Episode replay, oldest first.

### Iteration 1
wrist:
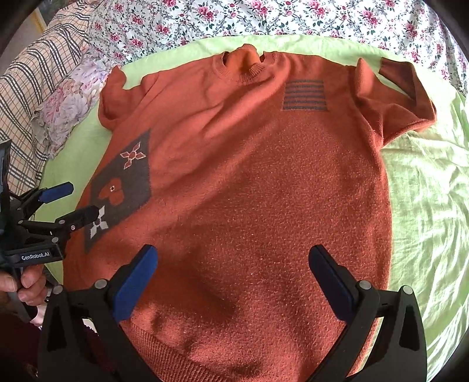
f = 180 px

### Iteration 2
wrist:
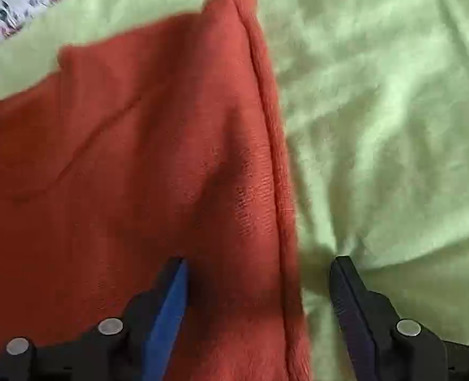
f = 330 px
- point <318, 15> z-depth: 13.9 centimetres
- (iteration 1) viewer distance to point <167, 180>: 21.2 centimetres
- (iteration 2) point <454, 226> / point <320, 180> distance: 5.4 centimetres
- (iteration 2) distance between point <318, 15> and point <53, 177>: 19.0 centimetres
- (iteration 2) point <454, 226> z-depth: 9.5 centimetres
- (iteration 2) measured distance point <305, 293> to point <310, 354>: 2.3 centimetres
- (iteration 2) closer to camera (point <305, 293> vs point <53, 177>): Point <305, 293>
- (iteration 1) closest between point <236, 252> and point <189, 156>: Point <236, 252>
